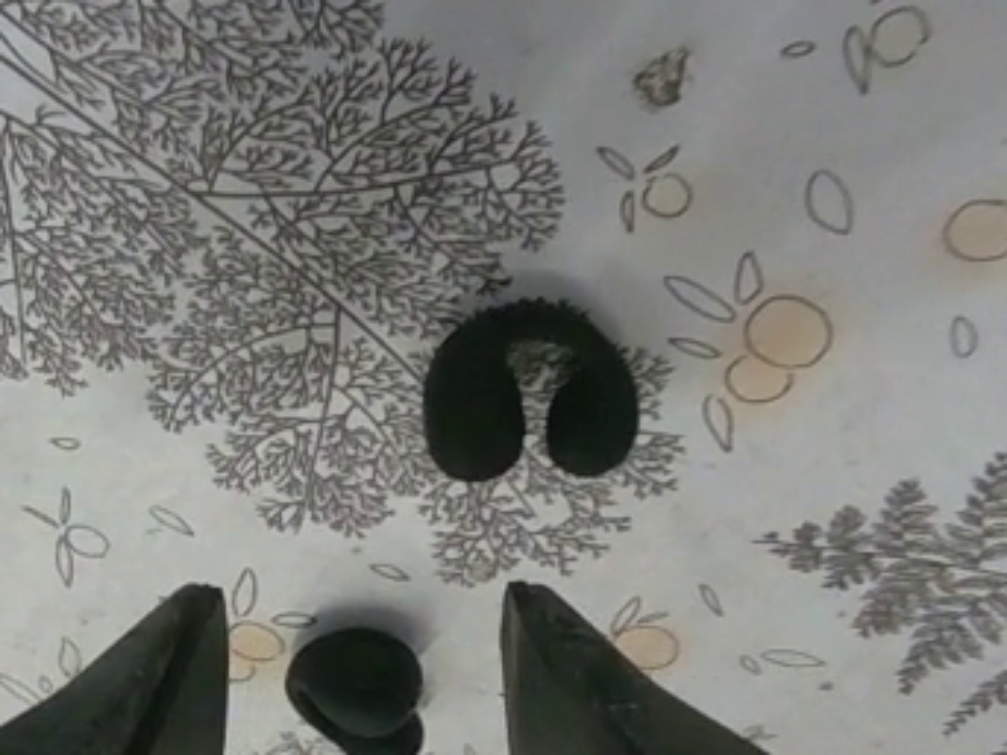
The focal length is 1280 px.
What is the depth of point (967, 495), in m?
0.17
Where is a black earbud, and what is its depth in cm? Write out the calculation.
Location: (474, 395)
Edges: (423, 393), (634, 386)
Size in pixels = √((634 − 423)² + (393 − 386)²) = 211 px
True size ≈ 2.6 cm
Depth = focal length × true size / size in pixels = 1280 × 2.6 / 211 = 15.8 cm
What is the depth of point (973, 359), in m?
0.15
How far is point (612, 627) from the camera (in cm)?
19.2
